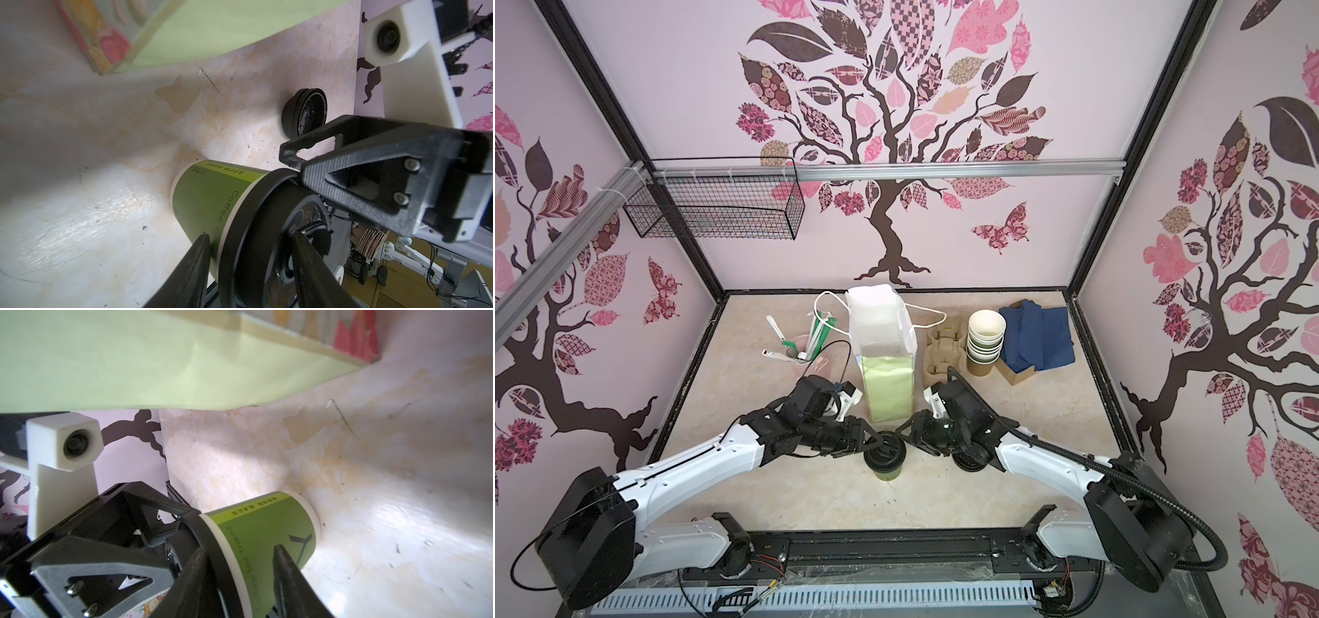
Is the takeout coffee at pixel (x=203, y=199) leftwards compared to the claw? (yes/no)
Yes
How far forward is the takeout coffee at pixel (x=203, y=199), measured from the fingertips along where the gripper points in centimeters?
3.1
